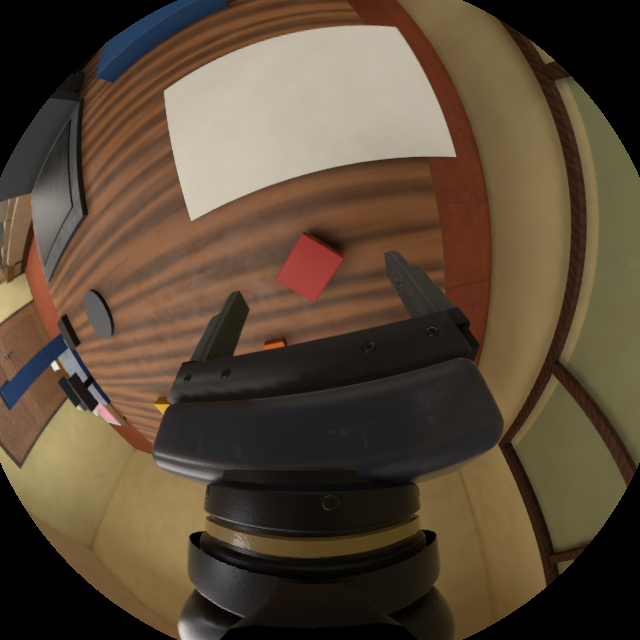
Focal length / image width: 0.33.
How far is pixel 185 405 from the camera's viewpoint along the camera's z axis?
6.1cm

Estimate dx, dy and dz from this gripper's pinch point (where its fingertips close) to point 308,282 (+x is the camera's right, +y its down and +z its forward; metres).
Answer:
(-0.008, -0.019, 0.110)

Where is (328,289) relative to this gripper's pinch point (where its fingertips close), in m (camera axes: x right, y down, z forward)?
(0.018, -0.015, 0.147)

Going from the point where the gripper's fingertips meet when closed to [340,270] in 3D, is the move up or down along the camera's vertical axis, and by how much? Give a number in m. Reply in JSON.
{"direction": "up", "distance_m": 0.040}

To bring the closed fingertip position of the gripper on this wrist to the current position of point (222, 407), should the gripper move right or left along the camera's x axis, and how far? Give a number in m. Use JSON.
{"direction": "left", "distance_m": 0.024}

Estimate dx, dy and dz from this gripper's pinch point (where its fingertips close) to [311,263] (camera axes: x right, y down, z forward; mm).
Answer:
(-4, -41, 98)

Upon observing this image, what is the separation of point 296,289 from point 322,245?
0.214 feet

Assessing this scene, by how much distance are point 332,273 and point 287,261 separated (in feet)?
0.189

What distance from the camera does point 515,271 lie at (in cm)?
76.7

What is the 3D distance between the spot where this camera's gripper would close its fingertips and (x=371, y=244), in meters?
0.157

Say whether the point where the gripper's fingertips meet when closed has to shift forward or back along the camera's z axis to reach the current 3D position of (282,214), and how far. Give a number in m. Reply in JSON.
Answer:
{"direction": "forward", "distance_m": 0.098}

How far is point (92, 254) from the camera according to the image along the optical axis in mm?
258

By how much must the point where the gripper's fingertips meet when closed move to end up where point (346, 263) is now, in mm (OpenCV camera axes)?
(43, -49, 129)

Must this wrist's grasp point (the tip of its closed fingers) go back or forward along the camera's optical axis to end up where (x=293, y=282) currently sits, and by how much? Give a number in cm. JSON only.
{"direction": "forward", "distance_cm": 11.0}

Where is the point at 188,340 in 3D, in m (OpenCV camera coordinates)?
(-0.253, 0.039, 0.350)

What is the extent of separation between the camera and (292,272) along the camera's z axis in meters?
0.257

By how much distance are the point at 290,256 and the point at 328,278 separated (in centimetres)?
5.5

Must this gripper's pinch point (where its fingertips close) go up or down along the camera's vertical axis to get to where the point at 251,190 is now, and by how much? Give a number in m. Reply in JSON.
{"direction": "up", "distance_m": 0.142}

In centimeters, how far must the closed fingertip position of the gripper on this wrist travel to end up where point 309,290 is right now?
11.5

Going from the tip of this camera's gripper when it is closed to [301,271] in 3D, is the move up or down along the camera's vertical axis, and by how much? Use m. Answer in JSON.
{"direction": "up", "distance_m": 0.032}
